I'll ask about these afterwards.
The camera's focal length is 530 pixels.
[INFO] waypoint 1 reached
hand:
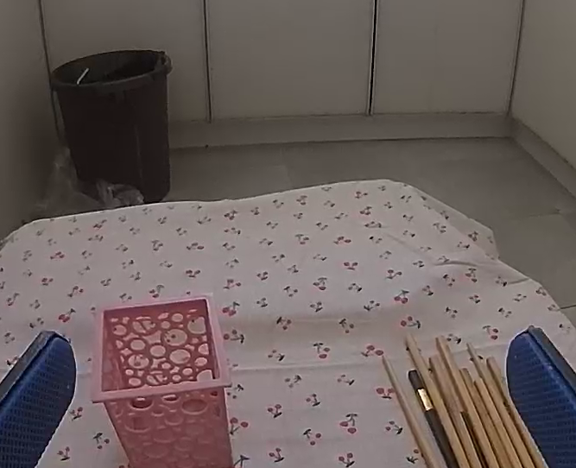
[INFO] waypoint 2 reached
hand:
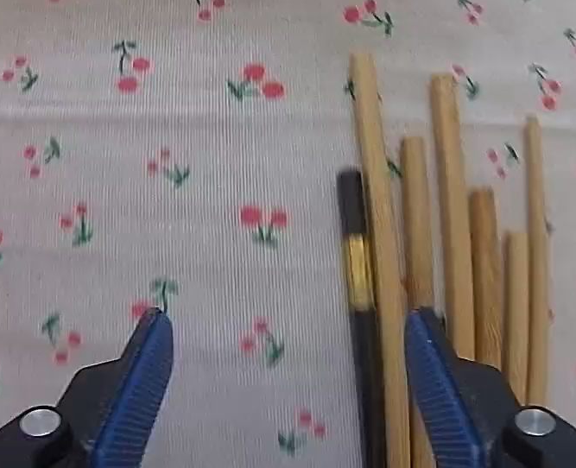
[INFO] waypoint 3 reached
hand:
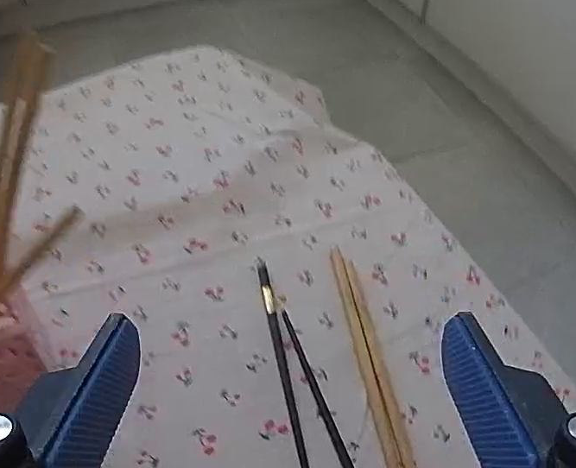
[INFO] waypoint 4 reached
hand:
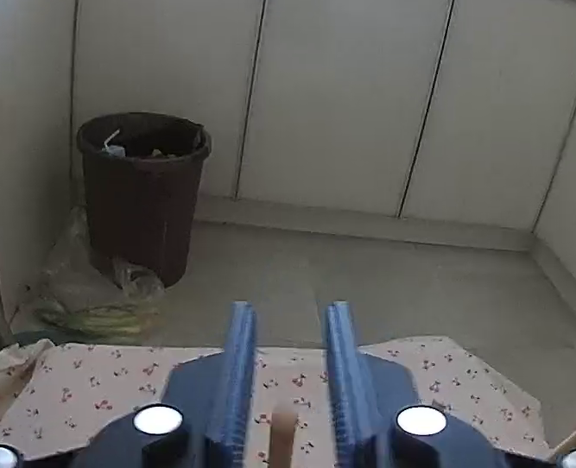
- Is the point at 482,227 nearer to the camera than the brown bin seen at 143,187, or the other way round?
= brown bin seen at 143,187
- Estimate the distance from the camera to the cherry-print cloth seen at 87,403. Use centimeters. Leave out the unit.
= 46.9
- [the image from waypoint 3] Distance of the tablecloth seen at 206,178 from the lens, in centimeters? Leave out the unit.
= 44.1
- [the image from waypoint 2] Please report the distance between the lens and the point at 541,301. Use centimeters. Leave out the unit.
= 16.1
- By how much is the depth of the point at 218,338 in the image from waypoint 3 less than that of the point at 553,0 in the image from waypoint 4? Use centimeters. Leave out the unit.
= 68.4
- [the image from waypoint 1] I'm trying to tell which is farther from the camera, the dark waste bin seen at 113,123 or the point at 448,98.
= point at 448,98
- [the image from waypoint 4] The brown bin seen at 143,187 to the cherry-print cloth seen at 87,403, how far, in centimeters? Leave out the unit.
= 50.5
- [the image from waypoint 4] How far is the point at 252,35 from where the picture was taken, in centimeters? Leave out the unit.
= 105.6
